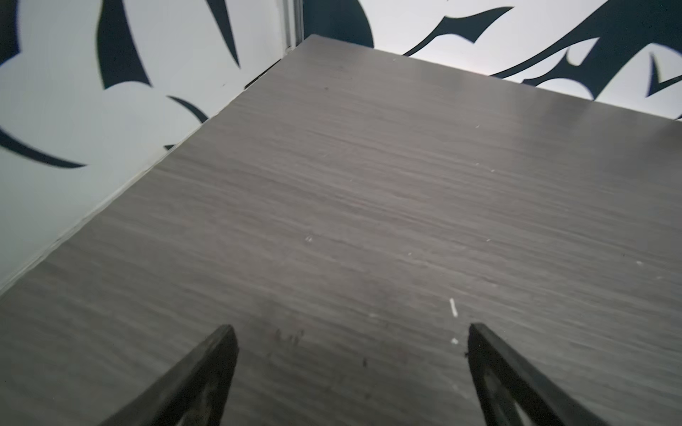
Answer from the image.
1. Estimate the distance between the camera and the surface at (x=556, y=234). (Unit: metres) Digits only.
0.194
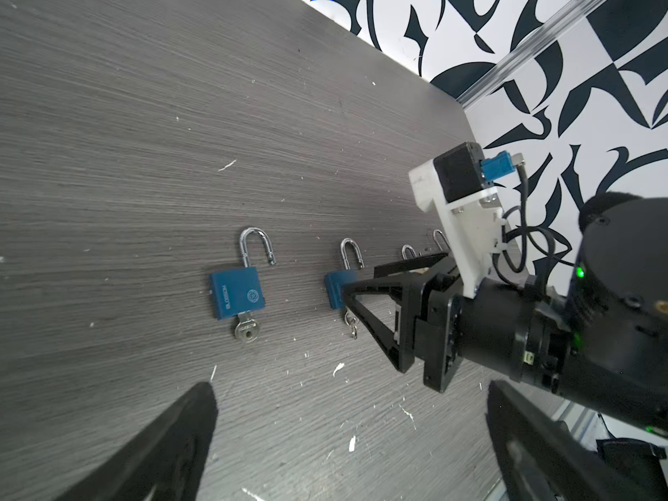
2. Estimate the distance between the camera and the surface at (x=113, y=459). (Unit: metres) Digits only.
0.065
